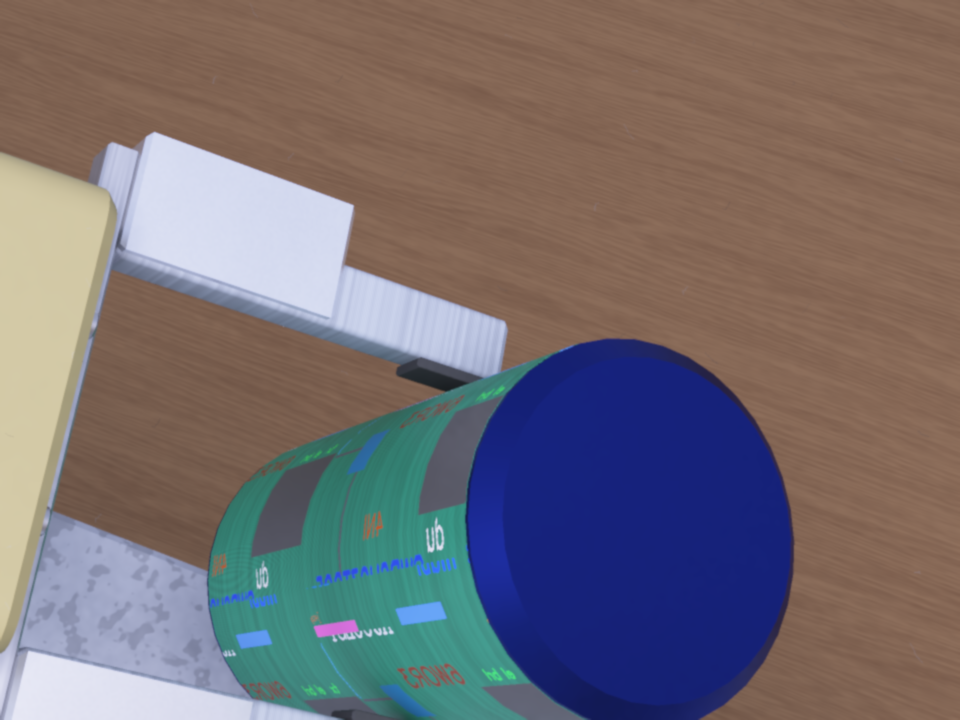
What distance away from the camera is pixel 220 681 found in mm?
439

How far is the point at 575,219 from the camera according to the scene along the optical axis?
1409mm

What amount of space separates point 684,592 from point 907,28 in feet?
4.139

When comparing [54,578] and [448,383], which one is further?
[54,578]

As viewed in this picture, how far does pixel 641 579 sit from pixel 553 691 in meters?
0.024

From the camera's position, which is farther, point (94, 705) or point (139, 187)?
point (139, 187)

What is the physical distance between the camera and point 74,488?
51.81 inches

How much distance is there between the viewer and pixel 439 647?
305 millimetres

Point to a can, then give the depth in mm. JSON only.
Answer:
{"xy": [515, 550], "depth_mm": 287}

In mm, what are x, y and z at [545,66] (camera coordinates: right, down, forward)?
(53, -238, 1474)

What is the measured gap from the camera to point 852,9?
1.493 meters

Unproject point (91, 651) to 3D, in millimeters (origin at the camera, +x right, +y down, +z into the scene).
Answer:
(-95, 71, 443)

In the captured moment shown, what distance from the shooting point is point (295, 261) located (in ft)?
1.112

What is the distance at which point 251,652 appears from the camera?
0.371 meters

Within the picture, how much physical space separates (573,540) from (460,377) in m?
0.069

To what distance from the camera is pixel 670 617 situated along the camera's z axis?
300mm

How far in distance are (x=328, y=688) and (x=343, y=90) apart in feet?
3.787

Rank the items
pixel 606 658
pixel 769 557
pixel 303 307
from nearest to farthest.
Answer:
1. pixel 606 658
2. pixel 769 557
3. pixel 303 307
